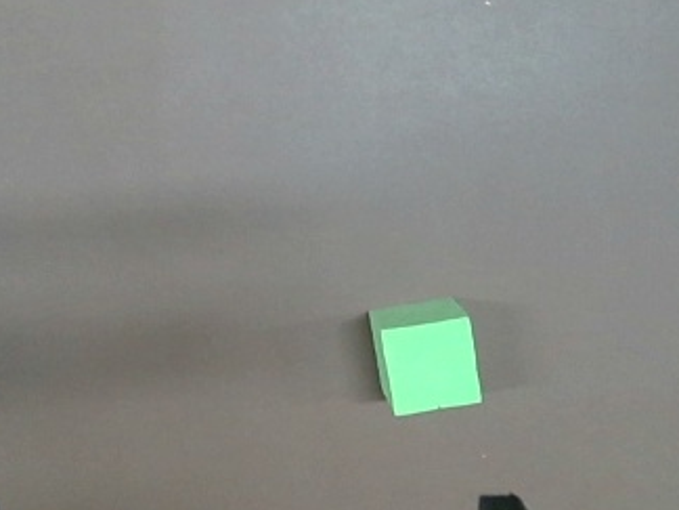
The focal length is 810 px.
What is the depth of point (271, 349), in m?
0.591
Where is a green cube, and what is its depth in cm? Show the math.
Pixel: (428, 357)
Opposite edges: (417, 302), (435, 410)
Span in the image = sqrt((435 - 417)^2 + (410 - 302)^2) = 109 px
True span ≈ 7.4 cm
Distance = focal length * true span / span in the image = 810 * 7.4 / 109 = 55.0 cm
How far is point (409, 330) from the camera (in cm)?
53.0
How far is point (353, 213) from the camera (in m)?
0.580
